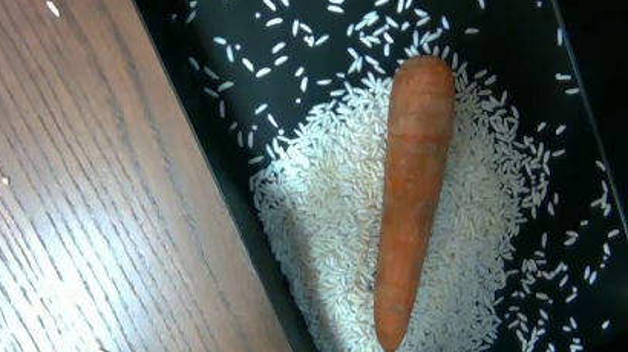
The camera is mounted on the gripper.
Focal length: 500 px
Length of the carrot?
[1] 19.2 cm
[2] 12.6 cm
2
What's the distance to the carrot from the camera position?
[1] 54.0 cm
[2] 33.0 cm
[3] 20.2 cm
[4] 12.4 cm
3
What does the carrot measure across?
2.2 cm
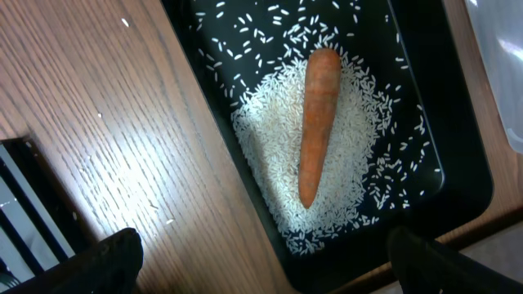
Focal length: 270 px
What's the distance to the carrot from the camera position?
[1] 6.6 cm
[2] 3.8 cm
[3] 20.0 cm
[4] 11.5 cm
3
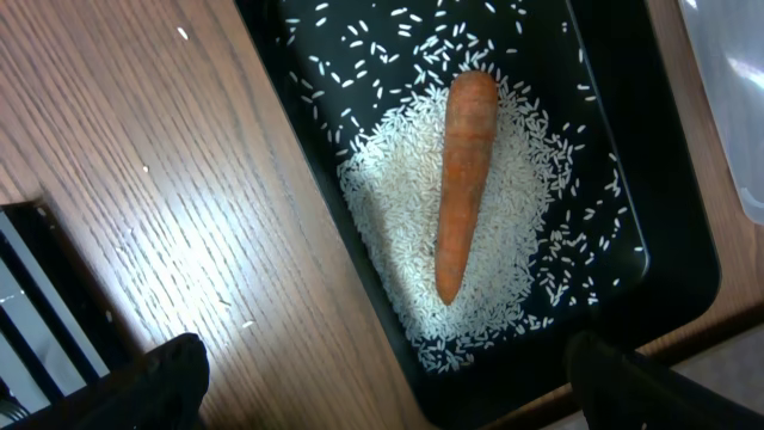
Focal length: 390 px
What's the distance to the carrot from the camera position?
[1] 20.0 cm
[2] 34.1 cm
1
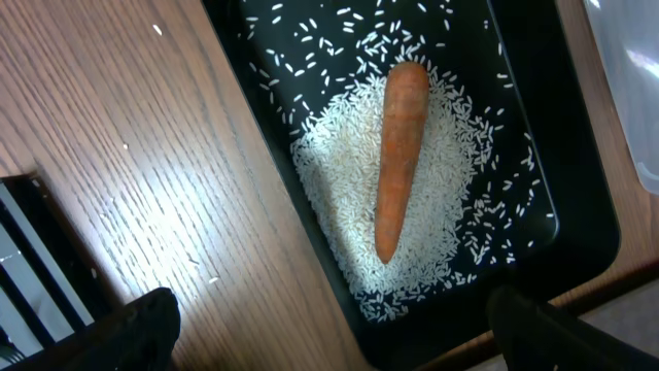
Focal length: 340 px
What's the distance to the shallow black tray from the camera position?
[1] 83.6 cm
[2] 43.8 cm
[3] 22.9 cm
3
